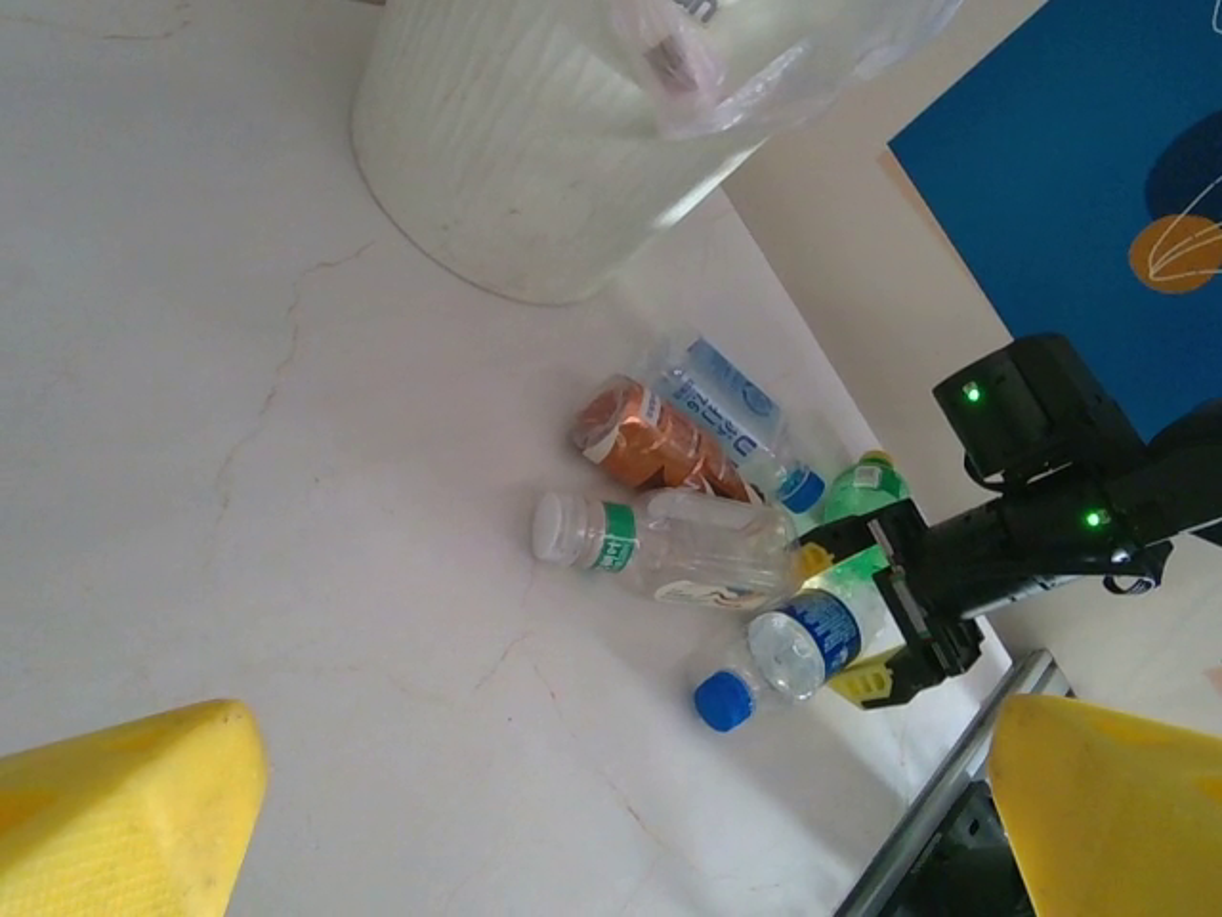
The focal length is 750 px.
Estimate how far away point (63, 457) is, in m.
0.315
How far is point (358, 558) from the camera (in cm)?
36.9
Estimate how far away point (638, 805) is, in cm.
39.6
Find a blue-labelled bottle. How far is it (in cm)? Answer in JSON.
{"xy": [726, 411], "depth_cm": 50.5}
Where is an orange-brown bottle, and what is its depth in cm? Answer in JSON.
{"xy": [646, 434], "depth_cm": 44.3}
